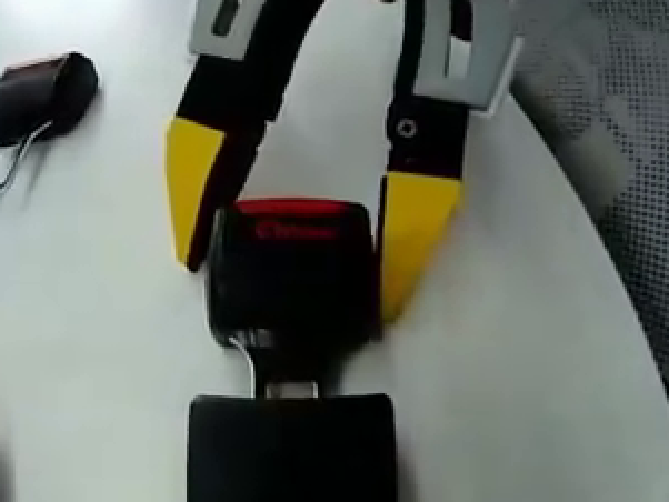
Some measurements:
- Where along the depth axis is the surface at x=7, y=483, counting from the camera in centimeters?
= 11
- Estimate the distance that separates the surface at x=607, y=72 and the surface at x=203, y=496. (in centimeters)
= 24
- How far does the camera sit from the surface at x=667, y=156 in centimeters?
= 17
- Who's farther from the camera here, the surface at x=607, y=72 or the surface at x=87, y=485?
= surface at x=607, y=72
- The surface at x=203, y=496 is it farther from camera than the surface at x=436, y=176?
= no
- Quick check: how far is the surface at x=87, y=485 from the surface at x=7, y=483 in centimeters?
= 3
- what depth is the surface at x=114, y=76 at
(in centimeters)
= 22
